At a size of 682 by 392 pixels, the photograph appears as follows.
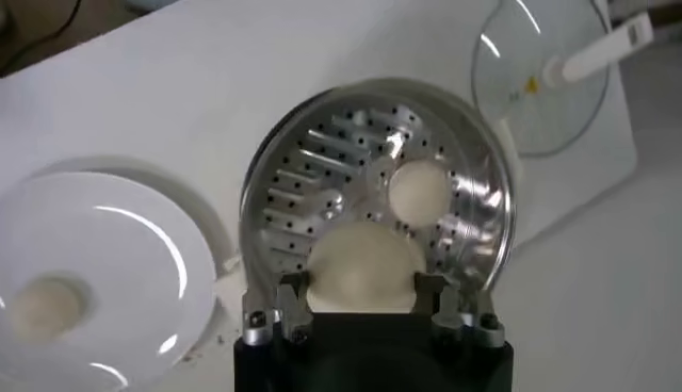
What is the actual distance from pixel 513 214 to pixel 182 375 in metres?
0.542

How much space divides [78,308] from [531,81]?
78.3cm

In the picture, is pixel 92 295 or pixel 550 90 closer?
pixel 92 295

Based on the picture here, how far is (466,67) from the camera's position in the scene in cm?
57.2

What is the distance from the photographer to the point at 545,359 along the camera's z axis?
56.9cm

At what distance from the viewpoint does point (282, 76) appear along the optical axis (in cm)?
50.3

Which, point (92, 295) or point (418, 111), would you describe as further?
point (92, 295)

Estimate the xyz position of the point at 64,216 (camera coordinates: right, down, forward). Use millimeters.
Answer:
(-371, 25, 457)

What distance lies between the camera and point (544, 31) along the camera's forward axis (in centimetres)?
59.5

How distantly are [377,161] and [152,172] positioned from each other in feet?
1.031

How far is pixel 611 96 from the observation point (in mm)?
662

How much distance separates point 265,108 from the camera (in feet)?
1.658

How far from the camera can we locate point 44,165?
1.468 feet

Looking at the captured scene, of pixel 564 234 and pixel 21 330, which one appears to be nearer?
pixel 21 330

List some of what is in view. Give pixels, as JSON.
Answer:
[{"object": "held bun", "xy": [362, 266]}]

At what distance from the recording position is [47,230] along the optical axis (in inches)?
17.93

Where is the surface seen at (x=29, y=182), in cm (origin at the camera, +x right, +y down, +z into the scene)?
(-39.1, -1.8, 42.9)

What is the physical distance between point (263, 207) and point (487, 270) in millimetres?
269
